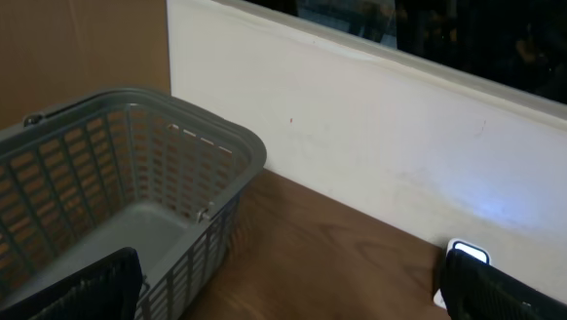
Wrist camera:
the point at (x=102, y=206) camera distance ... 59.2 centimeters
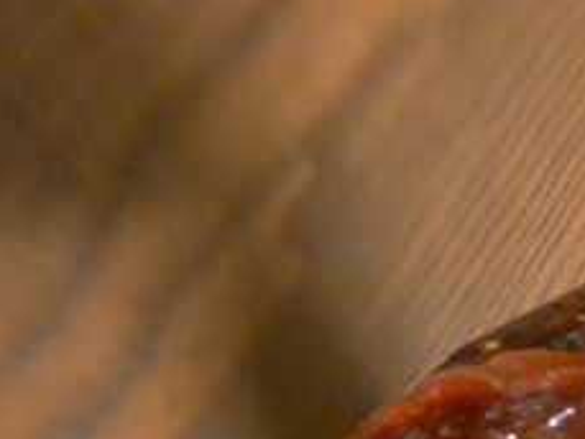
the point at (x=108, y=82) camera distance ... 22.0 centimeters
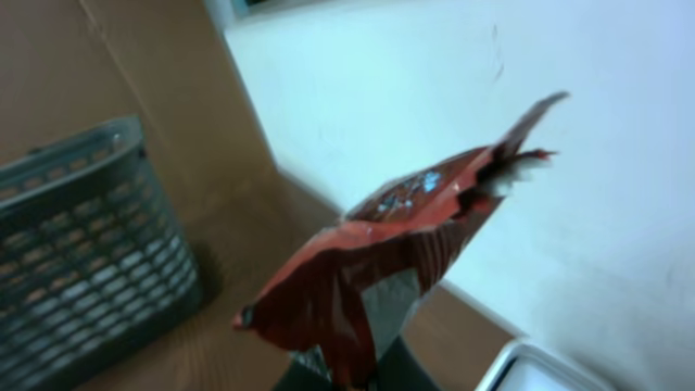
the point at (x=136, y=75) camera distance ... 71.6 centimeters
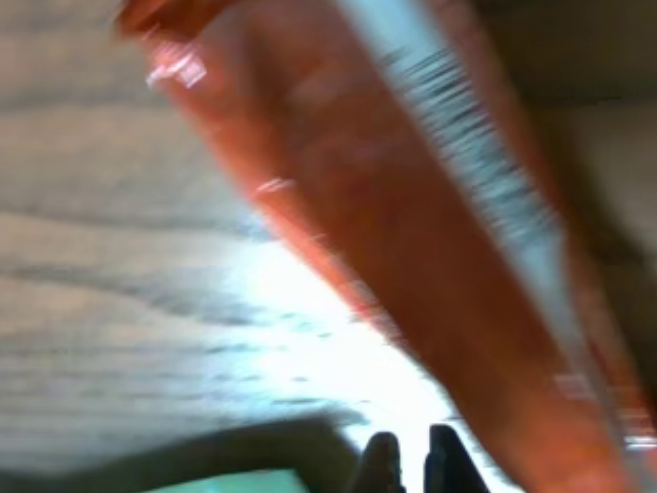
the point at (x=302, y=308) camera distance ... 14.3 centimeters
